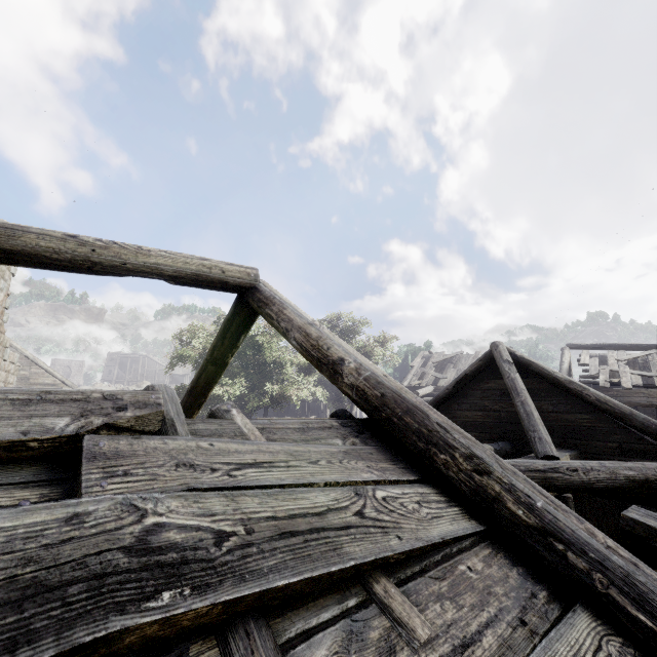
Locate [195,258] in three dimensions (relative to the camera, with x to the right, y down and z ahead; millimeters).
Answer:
(-1824, -965, 4508)

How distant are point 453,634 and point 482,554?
2.15 feet

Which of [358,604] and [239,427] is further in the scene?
[239,427]

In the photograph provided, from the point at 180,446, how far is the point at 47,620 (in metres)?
0.87

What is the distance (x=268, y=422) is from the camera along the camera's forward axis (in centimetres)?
244

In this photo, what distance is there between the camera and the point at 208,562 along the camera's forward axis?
103cm

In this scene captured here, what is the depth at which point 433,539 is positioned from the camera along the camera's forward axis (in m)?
1.66

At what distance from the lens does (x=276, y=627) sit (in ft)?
3.60

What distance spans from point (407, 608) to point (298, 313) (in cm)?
318

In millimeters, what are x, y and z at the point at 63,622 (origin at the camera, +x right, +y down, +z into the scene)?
(-602, 667, 745)

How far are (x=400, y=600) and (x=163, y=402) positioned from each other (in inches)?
65.7

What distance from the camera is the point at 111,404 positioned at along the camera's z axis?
1.71m

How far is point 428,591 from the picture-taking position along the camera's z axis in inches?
57.5

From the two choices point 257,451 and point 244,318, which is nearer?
point 257,451

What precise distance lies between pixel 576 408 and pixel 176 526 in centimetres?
1130

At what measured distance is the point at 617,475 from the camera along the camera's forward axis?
441 centimetres

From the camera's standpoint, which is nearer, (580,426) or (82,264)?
(82,264)

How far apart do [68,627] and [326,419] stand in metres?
2.20

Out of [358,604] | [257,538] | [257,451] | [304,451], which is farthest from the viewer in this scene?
[304,451]

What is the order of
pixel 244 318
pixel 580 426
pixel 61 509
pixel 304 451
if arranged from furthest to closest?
pixel 580 426 > pixel 244 318 > pixel 304 451 > pixel 61 509

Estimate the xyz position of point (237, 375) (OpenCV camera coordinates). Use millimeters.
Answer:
(-6447, 3315, 23312)

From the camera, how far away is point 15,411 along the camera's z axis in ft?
4.68

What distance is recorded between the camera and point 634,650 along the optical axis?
1.48 meters
